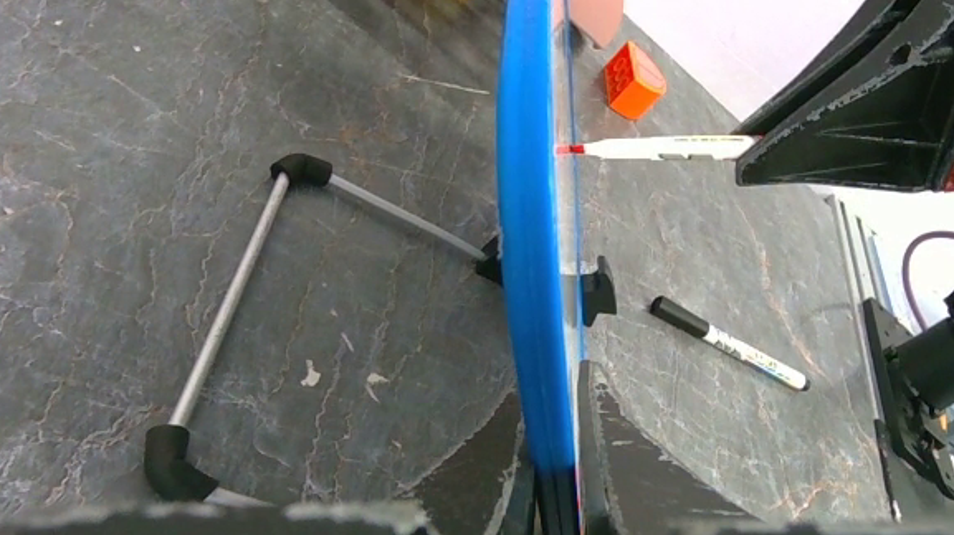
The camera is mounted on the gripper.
The approach depth from the fingertips to the marker at (670, 312) is about 17.5 cm.
In the photo, the marker at (670, 312) is found to the right of the gripper.
